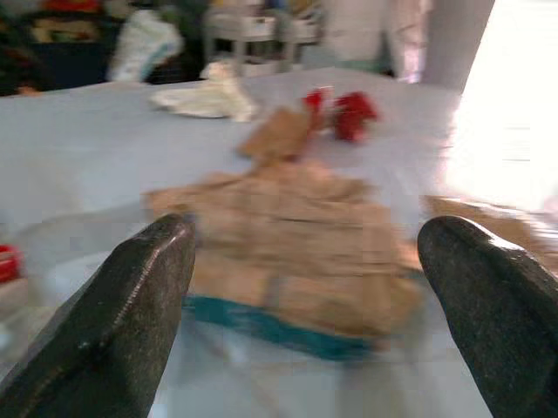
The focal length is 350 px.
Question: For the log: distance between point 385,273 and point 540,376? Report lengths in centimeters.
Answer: I'd say 8.3 centimeters.

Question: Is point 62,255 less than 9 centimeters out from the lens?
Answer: No.

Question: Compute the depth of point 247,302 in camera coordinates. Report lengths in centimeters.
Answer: It's roughly 13.4 centimeters from the lens.

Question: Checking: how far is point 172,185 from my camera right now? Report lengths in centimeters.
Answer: Estimated at 24.1 centimeters.

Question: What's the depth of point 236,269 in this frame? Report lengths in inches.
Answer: Approximately 6.0 inches.

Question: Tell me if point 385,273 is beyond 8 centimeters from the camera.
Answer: Yes.

